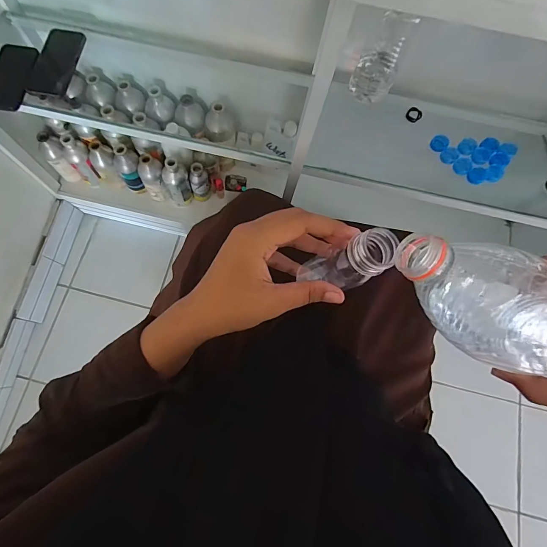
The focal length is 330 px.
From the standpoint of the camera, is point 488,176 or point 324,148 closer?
point 488,176

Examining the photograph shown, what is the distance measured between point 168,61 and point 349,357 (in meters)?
0.955

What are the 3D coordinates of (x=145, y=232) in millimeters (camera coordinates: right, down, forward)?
(-507, -163, 1243)

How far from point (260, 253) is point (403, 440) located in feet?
0.890

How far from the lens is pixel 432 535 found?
1.016 ft

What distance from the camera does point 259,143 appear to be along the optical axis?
956 mm

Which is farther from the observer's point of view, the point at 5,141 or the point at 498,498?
the point at 5,141

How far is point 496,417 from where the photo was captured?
617 mm

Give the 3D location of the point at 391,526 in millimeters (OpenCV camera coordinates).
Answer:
(109, 235, 325)

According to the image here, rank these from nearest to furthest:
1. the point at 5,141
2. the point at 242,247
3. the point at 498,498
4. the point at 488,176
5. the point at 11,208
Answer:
the point at 242,247 → the point at 498,498 → the point at 488,176 → the point at 5,141 → the point at 11,208

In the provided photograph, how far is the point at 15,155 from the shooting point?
813mm

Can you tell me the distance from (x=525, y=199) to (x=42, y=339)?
1410mm

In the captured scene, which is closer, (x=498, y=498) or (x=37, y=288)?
(x=498, y=498)

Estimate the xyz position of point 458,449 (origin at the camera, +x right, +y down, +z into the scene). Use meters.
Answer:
(0.337, 0.322, 0.645)

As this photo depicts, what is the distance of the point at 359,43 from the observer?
0.675 m

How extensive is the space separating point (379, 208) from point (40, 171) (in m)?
0.961

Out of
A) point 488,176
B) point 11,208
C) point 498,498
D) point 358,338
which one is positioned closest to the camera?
point 358,338

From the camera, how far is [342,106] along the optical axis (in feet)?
2.506

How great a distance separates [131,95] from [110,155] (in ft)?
0.566

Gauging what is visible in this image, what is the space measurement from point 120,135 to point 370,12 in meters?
0.661

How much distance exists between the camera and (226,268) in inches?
10.07

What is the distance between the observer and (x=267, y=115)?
2.785ft

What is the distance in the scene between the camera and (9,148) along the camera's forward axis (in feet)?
2.599
